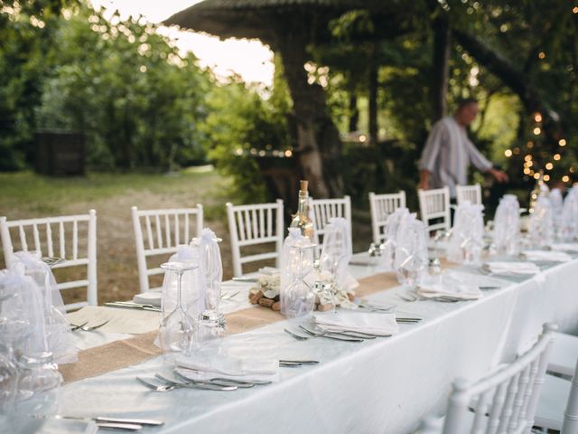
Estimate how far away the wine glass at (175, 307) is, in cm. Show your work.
Opposite edges: (180, 261), (175, 352)
True size ~ 24.7 cm
Size in the image = sqrt((180 - 175)**2 + (352 - 261)**2) = 91 px
Focal length ~ 550 px
Depth = focal length * true size / size in the image = 550 * 24.7 / 91 = 149.3 cm
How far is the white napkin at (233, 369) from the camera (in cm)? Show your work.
Opposite edges: (174, 366), (278, 371)
True size ~ 25.5 cm
Size in the image = sqrt((278 - 174)**2 + (371 - 366)**2) = 104 px
Depth = focal length * true size / size in the image = 550 * 25.5 / 104 = 134.9 cm
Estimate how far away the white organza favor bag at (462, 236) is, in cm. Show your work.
Opposite edges: (475, 204), (461, 263)
True size ~ 30.3 cm
Size in the image = sqrt((475 - 461)**2 + (263 - 204)**2) = 61 px
Depth = focal length * true size / size in the image = 550 * 30.3 / 61 = 273.2 cm
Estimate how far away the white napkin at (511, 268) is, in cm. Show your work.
Opposite edges: (483, 267), (539, 268)
True size ~ 25.5 cm
Size in the image = sqrt((539 - 483)**2 + (268 - 267)**2) = 56 px
Depth = focal length * true size / size in the image = 550 * 25.5 / 56 = 250.4 cm
